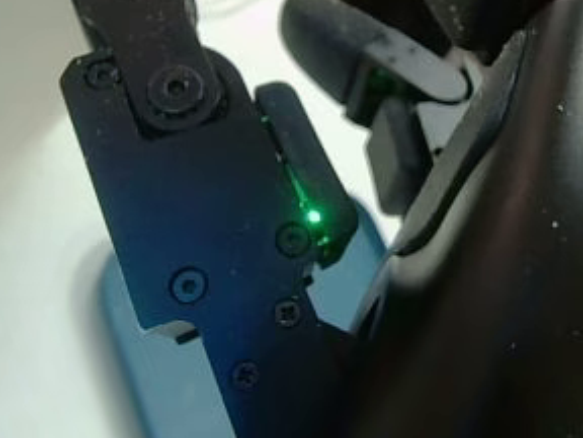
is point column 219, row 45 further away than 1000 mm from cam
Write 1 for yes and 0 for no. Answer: 0
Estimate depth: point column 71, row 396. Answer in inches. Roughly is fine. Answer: It's about 11 in away.
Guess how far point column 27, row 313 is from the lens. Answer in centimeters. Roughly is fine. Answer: It's about 28 cm away.
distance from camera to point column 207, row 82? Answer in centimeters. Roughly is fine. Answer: About 8 cm from the camera.
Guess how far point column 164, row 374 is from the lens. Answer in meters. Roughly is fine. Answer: I'd say 0.30 m.
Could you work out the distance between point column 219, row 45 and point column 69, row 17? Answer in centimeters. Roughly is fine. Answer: I'd say 27 cm.
